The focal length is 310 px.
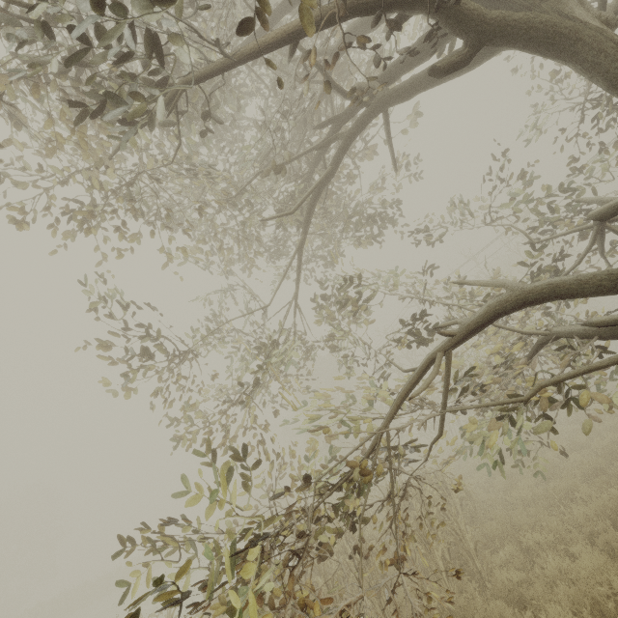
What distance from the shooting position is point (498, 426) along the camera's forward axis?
3873 millimetres

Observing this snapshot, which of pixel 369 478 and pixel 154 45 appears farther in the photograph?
pixel 369 478

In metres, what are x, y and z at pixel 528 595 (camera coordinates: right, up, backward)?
(3.70, -4.83, -5.21)

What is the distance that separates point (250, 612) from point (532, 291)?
3379mm

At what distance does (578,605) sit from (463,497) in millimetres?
4409

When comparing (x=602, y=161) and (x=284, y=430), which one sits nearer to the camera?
(x=602, y=161)

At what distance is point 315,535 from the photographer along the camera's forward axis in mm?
3549

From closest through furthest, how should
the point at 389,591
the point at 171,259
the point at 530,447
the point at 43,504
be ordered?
the point at 389,591 → the point at 171,259 → the point at 530,447 → the point at 43,504

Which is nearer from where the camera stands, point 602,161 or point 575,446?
point 602,161

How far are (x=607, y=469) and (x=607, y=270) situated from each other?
918 centimetres

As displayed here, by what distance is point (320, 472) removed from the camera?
4.59m

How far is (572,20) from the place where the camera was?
2766 mm

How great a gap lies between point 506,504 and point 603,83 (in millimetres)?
10412

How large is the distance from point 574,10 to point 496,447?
5421mm

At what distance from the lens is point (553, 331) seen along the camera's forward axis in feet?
13.3

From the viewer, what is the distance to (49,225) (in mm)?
3998

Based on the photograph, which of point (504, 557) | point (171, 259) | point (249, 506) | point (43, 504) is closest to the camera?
point (249, 506)

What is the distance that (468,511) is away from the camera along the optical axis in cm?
860

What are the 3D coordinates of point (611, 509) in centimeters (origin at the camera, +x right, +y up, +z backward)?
(601, -398, -613)

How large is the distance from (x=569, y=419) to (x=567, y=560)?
12833mm
